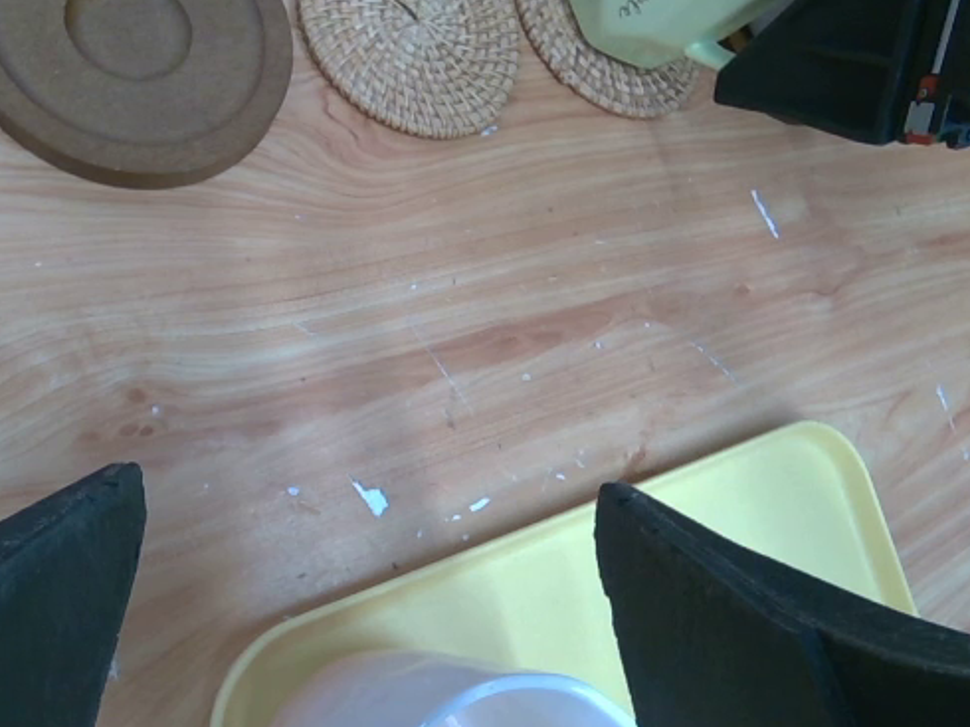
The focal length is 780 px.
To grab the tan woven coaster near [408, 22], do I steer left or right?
right
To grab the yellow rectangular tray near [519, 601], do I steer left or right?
right
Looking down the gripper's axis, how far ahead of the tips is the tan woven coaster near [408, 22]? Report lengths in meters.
about 0.225 m
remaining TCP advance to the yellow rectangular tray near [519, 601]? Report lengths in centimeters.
about 4.0 cm
